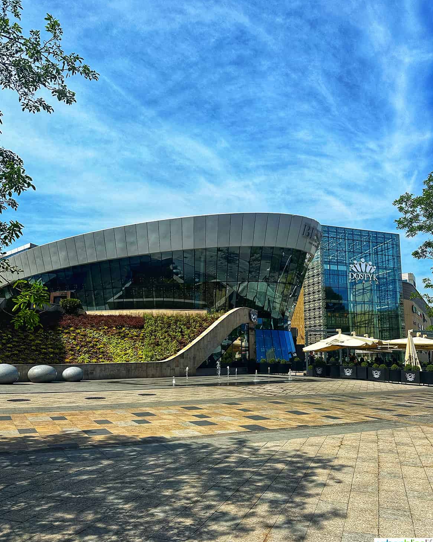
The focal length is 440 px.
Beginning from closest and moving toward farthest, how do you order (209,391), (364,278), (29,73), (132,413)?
(29,73) → (132,413) → (209,391) → (364,278)

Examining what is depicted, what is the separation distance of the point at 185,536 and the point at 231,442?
4.67 m

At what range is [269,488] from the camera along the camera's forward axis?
6.15 metres

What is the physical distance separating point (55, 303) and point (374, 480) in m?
38.7

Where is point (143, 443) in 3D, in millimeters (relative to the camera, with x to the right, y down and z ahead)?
(-1504, 3535, 8940)

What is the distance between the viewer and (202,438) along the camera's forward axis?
9533mm

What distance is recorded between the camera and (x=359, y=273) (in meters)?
75.5

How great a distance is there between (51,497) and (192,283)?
35912 mm

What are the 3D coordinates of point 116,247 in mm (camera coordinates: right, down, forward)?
(-9802, -2314, 42539)

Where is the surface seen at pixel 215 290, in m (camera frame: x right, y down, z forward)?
(-0.12, 1.82, 41.03)

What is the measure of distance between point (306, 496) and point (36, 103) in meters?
7.22

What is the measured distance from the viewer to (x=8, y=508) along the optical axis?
5210mm

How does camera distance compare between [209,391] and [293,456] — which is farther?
[209,391]

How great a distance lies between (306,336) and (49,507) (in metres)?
77.2

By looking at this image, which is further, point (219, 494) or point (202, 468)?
point (202, 468)

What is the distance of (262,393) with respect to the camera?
19.6 m

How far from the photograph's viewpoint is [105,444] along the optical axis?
8769mm

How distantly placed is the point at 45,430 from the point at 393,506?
25.1 feet

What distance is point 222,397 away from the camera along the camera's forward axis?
57.1 ft

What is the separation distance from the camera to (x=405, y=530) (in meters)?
4.74

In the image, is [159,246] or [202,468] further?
[159,246]

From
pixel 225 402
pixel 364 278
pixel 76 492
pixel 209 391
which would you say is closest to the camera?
pixel 76 492

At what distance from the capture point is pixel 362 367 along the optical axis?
28619 mm
